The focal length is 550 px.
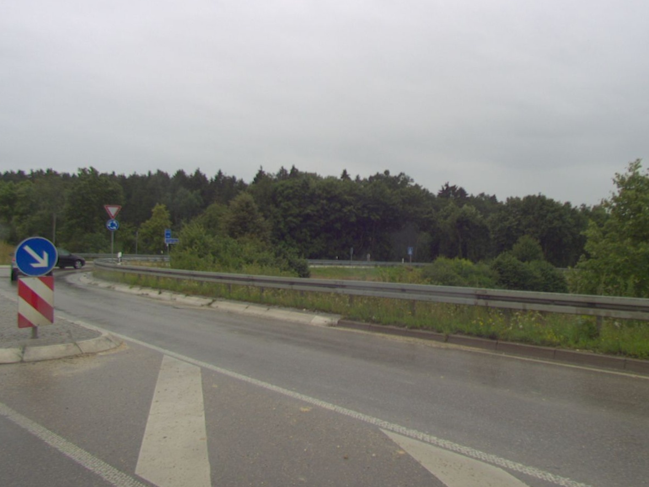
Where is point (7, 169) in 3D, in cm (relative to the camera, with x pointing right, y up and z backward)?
(-465, 107, -841)

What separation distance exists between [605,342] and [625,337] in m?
0.30

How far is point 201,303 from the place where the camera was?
17.2 m

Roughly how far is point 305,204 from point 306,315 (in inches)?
2646

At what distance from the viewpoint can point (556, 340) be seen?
324 inches

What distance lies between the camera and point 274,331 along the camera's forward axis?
36.8 ft

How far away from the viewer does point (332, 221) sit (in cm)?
7928

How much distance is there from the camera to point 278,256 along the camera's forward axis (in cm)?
4381

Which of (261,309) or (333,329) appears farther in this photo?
(261,309)

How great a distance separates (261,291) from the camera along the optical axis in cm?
1620

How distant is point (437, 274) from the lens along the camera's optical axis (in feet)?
195

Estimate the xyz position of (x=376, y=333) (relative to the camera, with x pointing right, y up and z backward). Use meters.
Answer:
(1.03, -1.72, -10.79)

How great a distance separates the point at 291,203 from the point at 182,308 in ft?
206

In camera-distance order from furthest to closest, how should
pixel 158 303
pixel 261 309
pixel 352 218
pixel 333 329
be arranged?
pixel 352 218, pixel 158 303, pixel 261 309, pixel 333 329

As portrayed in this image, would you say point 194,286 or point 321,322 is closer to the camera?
point 321,322

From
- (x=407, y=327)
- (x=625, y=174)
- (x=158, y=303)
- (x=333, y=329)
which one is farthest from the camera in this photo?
(x=158, y=303)

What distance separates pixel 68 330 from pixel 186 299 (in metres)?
8.76

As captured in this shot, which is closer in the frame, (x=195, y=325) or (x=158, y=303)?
(x=195, y=325)

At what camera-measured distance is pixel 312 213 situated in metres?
78.8

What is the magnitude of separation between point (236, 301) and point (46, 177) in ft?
248

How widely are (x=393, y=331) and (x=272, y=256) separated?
28154mm

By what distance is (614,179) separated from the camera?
12.8m

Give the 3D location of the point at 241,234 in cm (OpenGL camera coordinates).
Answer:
(-651, 67, -4392)
